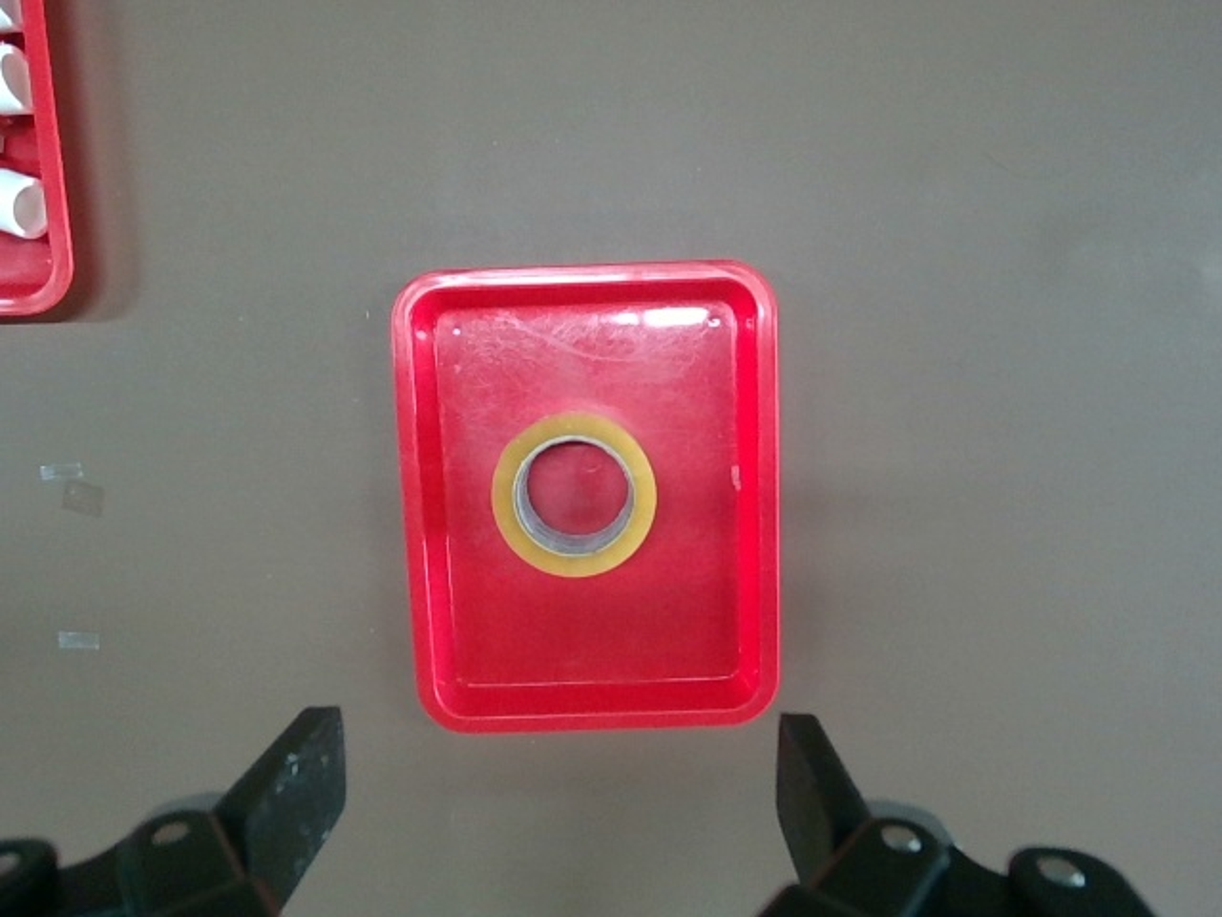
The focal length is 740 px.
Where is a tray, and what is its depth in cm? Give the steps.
Position in the image: (478, 631)
Endpoints: (582, 267), (598, 728)
Size in the image = √((598 - 582)² + (728 - 267)²) = 461 px
True size ≈ 33.1 cm
Distance from the camera = focal length · true size / size in the image = 740 · 33.1 / 461 = 53.1 cm
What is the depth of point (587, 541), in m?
0.53
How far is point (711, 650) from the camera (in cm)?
56.2
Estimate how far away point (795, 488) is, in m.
0.55
